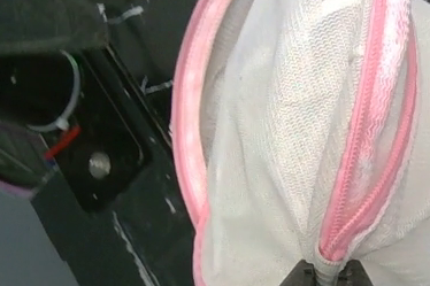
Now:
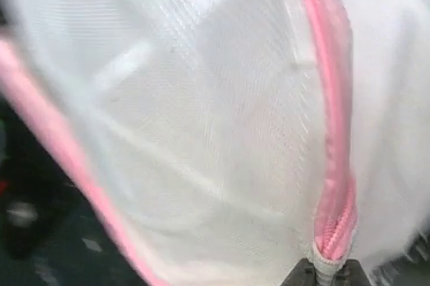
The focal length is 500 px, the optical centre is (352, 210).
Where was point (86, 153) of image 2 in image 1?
[244, 126]
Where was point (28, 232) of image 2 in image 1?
[100, 184]
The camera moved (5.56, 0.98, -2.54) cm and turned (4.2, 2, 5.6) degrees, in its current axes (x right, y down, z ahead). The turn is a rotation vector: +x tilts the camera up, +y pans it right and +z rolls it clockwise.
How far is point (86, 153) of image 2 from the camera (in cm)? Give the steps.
In image 1: (244, 126)
Lens distortion: small
Without the rotation = (244, 126) rotated by (-4.2, -2, -5.6) degrees = (221, 174)
Shift in x = 221 - 86 = 135 px
Pixels from centre = 221 - 352 = -131 px
Depth = (focal length * move right - pixels from centre * move ahead) / shift = (500 * 5.56 - (-131) * (-2.54)) / 135 = (2780 - 332.74) / 135 = 2447.26 / 135 = 18.1 cm
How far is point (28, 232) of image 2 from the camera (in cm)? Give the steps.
In image 1: (100, 184)
Lens distortion: too large to triangulate
Depth ~ 39.2 cm
